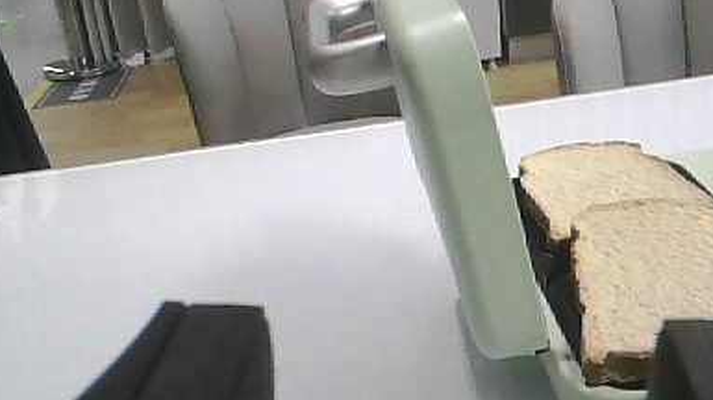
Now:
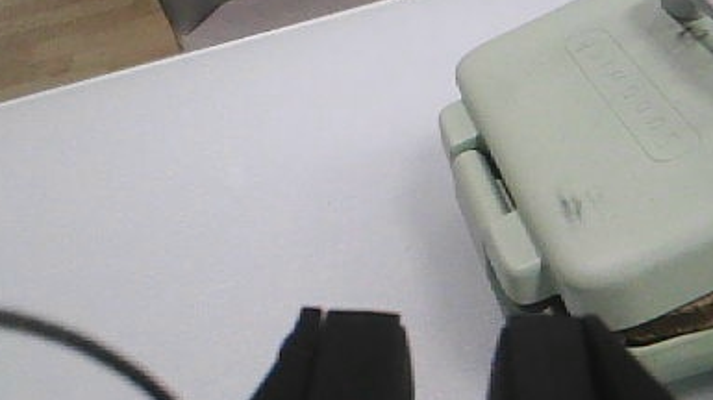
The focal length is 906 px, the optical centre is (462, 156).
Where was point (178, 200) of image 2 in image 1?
[193, 263]
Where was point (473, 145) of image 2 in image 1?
hidden
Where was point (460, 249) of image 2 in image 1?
[464, 323]
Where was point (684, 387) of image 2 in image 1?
out of view
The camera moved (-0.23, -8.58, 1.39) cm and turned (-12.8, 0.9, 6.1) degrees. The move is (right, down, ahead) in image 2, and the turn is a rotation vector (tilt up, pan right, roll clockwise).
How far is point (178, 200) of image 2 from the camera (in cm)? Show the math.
In image 1: (193, 263)
Lens distortion: small
With the camera's turn undone = (193, 263) rotated by (12.8, -0.9, -6.1) degrees = (181, 89)
Disparity in y = 89 - 200 = -111 px
Pixels from centre = 89 - 156 = -67 px
Depth = (focal length · move down - pixels from centre · move ahead) / disparity = (906 · (-8.58) - (-67) · 1.39) / (-111) = (-7773.48 - (-93.13)) / (-111) = -7680.35 / (-111) = 69.2 cm
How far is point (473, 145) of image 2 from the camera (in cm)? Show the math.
In image 1: hidden, so can't triangulate
Estimated depth ≈ 54.2 cm
